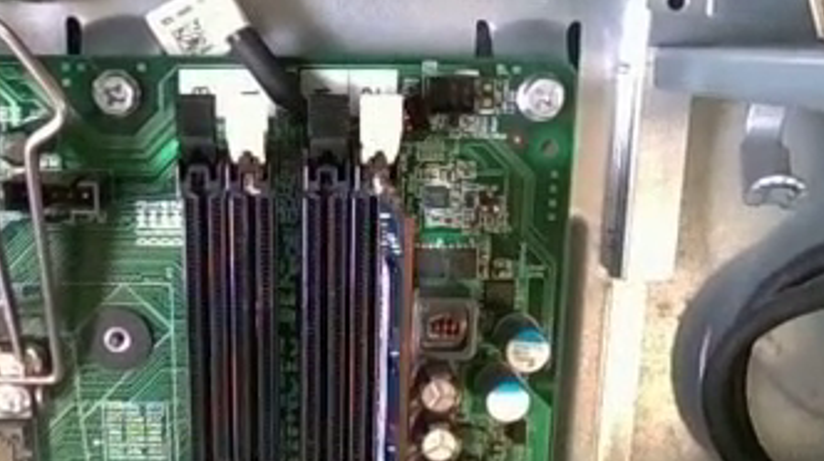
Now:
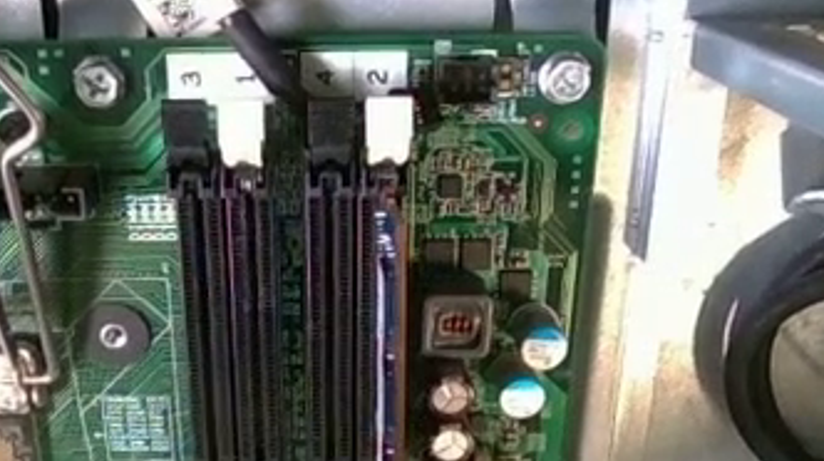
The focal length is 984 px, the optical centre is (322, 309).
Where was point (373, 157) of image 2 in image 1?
[366, 153]
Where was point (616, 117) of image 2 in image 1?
[589, 147]
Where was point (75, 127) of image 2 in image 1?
[92, 136]
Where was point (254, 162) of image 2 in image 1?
[257, 155]
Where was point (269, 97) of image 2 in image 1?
[272, 107]
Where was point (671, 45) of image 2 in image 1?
[636, 75]
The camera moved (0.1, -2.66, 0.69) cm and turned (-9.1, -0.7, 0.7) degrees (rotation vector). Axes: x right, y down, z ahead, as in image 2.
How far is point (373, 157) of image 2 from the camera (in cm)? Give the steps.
In image 1: (366, 153)
Lens distortion: small
With the camera's turn undone = (366, 153) rotated by (9.1, 0.7, -0.7) degrees = (377, -14)
Parallax in y = -14 − 157 = -171 px
Pixels from centre = -14 − 309 = -323 px
Depth = (focal length × move down − pixels from centre × move ahead) ÷ parallax = (984 × (-2.66) − (-323) × 0.69) ÷ (-171) = (-2617.44 − (-222.87)) ÷ (-171) = -2394.57 ÷ (-171) = 14.0 cm
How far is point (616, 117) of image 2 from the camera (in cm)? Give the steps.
In image 1: (589, 147)
Lens distortion: small
With the camera's turn undone = (589, 147) rotated by (9.1, 0.7, -0.7) degrees = (610, -24)
Parallax in y = -24 − 117 = -141 px
Pixels from centre = -24 − 309 = -333 px
Depth = (focal length × move down − pixels from centre × move ahead) ÷ parallax = (984 × (-2.66) − (-333) × 0.69) ÷ (-141) = (-2617.44 − (-229.77)) ÷ (-141) = -2387.67 ÷ (-141) = 16.9 cm
